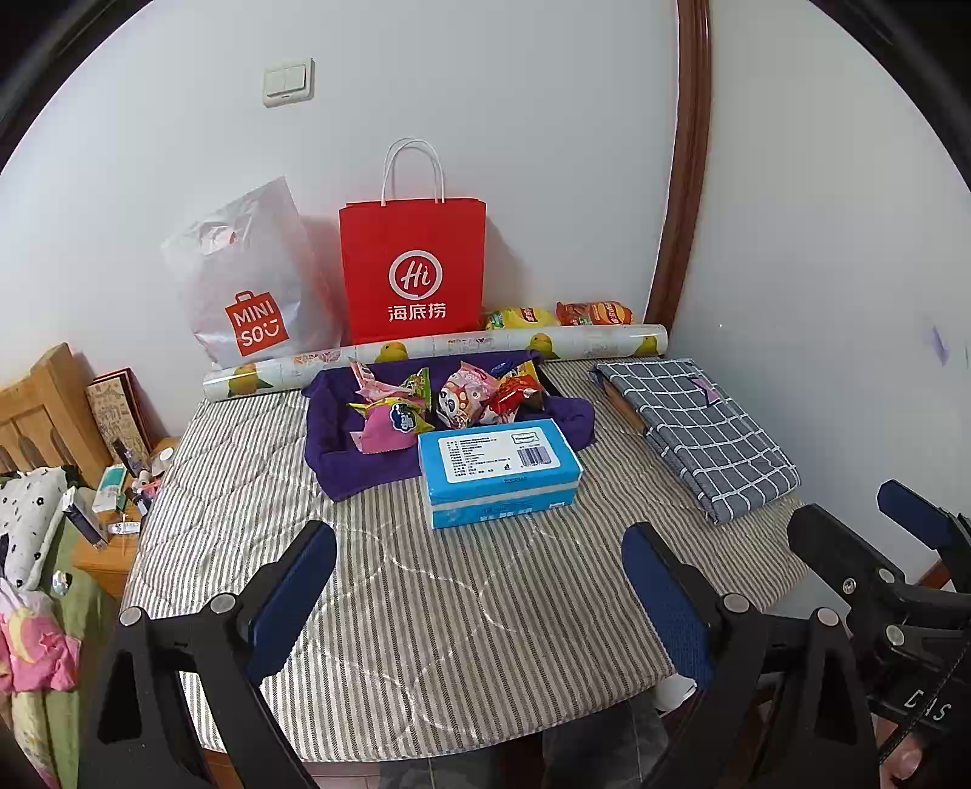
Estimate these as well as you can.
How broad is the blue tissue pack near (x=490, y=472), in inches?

3.8 inches

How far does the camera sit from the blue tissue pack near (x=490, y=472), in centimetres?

35.5 centimetres

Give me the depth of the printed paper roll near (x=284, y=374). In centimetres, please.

52.2 centimetres

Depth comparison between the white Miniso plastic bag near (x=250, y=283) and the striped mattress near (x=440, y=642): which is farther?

The white Miniso plastic bag

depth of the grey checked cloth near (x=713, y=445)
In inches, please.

18.0 inches

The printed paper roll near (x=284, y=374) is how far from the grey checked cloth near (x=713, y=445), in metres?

0.647 metres

